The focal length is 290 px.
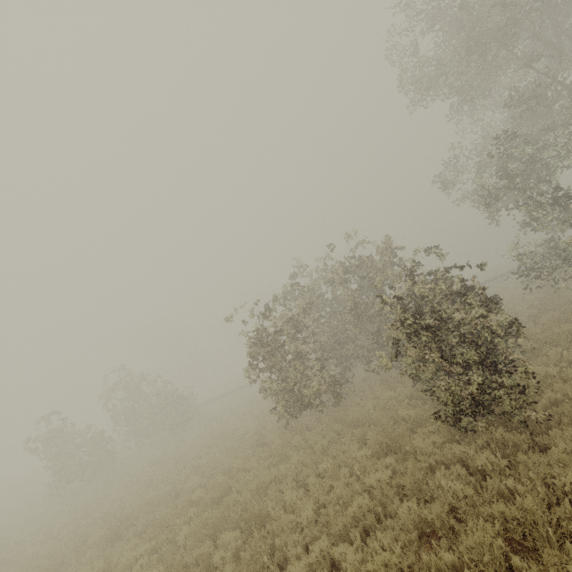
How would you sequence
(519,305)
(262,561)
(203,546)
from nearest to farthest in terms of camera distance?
(262,561) → (203,546) → (519,305)

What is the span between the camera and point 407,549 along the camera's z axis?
5012 millimetres

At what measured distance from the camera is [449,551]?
177 inches

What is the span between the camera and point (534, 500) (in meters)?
4.55

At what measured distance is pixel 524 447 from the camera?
5.66 metres

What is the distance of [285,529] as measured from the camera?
6219 mm

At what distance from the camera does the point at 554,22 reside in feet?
40.2

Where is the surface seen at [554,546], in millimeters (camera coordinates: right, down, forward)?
(3797, 3683, 4043)

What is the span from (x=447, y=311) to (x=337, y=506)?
5374mm

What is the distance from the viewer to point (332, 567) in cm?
539

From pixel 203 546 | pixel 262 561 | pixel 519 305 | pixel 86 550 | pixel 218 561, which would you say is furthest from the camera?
pixel 519 305

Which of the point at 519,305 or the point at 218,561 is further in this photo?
the point at 519,305

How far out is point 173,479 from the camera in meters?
13.1

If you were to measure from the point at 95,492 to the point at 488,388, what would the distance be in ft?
65.2

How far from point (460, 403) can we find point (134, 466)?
20724 mm

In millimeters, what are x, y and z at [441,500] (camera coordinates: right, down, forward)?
(2819, 3891, 5199)

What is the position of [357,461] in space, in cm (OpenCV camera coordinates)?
(206, 502, 818)

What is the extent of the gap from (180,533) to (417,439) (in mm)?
7122

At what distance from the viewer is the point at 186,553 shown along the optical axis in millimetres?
7750

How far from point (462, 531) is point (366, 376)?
11.9 m

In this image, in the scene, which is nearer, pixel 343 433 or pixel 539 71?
pixel 343 433

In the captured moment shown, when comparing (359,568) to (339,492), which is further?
(339,492)
